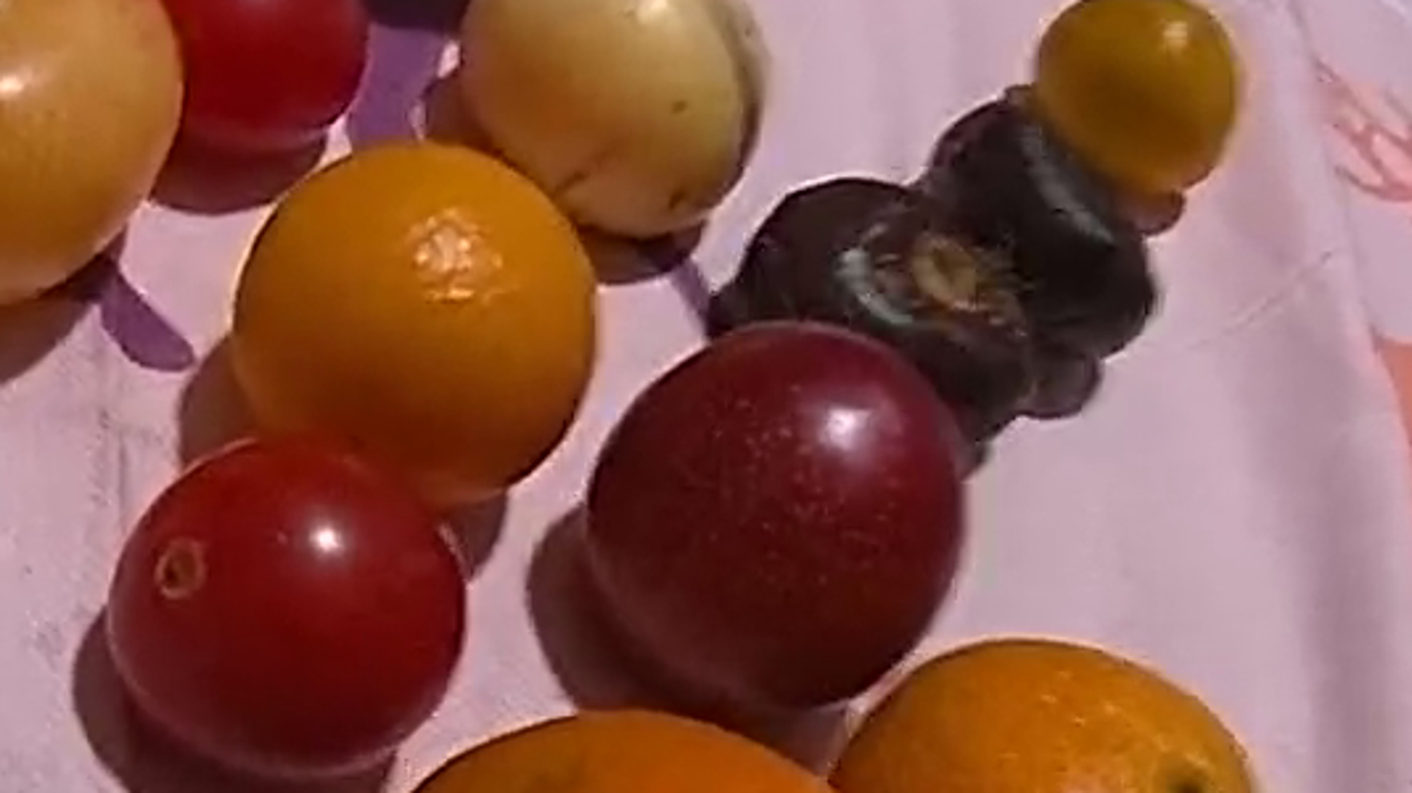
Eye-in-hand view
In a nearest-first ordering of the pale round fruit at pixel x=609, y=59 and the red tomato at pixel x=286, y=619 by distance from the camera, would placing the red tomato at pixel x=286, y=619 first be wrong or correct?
Correct
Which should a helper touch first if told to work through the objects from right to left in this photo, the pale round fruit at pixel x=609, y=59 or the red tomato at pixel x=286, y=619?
The pale round fruit
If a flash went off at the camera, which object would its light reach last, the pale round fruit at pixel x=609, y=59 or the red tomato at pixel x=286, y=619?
The pale round fruit
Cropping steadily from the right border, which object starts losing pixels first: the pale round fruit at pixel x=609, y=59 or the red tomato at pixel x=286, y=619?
The pale round fruit
